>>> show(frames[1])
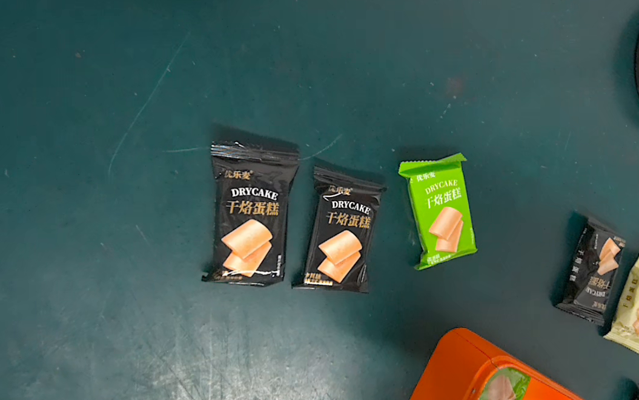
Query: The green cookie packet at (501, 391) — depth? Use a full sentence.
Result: From the viewpoint of this photo, the green cookie packet at (501, 391) is 0.304m away.
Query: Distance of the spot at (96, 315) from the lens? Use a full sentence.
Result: Relative to the camera, the spot at (96, 315) sits at a depth of 0.255m.
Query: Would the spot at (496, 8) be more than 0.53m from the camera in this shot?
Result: No
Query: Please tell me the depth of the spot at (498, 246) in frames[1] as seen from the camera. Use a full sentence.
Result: The distance from the camera to the spot at (498, 246) in frames[1] is 0.313m.
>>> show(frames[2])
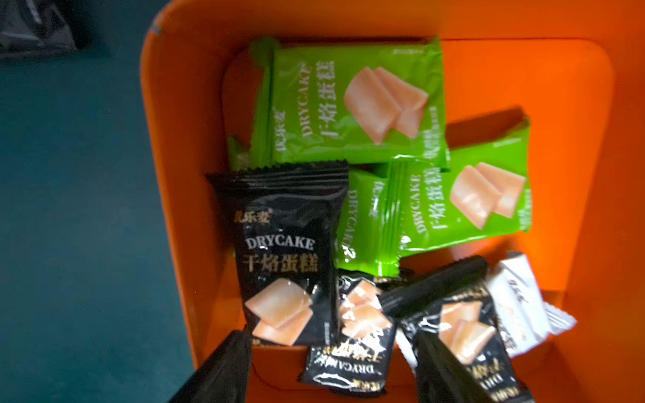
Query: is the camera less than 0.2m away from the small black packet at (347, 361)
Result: Yes
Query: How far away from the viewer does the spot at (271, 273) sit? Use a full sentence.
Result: From the lens, the spot at (271, 273) is about 0.107m away.
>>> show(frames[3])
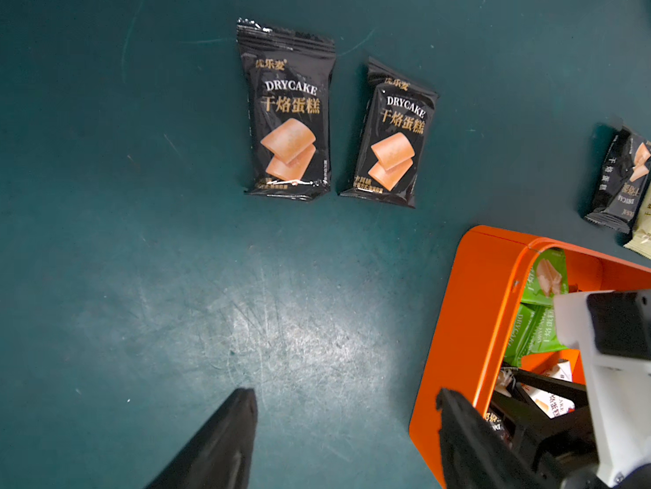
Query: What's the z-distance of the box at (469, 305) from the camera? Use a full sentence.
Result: The depth of the box at (469, 305) is 0.199m.
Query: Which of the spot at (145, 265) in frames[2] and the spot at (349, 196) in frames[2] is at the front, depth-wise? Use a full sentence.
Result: The nearer to the camera, of the spot at (145, 265) in frames[2] and the spot at (349, 196) in frames[2], is the spot at (349, 196) in frames[2].
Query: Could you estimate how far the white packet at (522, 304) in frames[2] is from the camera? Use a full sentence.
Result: The depth of the white packet at (522, 304) in frames[2] is 0.129m.
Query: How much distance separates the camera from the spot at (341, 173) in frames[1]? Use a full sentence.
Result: The spot at (341, 173) in frames[1] appears at a camera distance of 0.280m.
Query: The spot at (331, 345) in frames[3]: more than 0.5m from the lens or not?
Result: No
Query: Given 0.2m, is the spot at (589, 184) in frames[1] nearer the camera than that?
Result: No
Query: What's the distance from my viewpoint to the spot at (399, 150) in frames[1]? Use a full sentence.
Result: The spot at (399, 150) in frames[1] is at a depth of 0.288m.
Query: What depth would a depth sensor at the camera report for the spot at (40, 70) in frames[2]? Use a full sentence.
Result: From where the picture was taken, the spot at (40, 70) in frames[2] is about 0.122m away.
